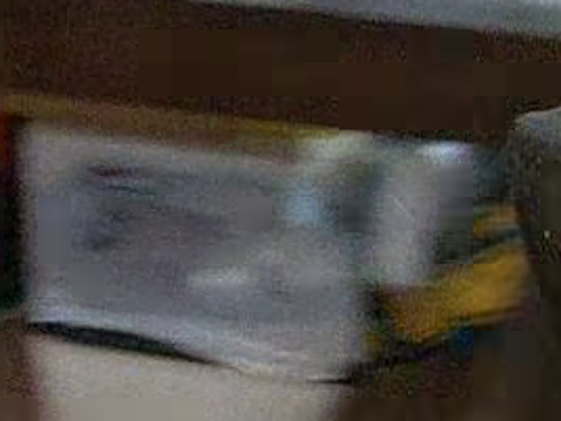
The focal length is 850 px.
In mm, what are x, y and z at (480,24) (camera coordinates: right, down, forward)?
(80, -76, 351)

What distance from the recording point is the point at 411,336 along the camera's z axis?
40.47 inches

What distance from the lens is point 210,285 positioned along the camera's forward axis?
2.826ft

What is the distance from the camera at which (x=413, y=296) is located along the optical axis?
3.260 feet

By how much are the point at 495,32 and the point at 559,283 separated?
282 millimetres

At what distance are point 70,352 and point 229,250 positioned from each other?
0.628 feet

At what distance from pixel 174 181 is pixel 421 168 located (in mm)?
269

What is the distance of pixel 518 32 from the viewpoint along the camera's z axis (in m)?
0.358

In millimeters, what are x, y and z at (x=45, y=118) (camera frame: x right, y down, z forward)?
(-268, -104, 941)

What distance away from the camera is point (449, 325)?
97.5 centimetres

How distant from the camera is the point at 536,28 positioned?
353 millimetres

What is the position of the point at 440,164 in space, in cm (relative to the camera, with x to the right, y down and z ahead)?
(16.5, -5.2, 93.4)

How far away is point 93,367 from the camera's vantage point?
2.848ft

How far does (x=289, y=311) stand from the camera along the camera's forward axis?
85.3 cm

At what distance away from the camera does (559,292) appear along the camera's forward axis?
99 mm
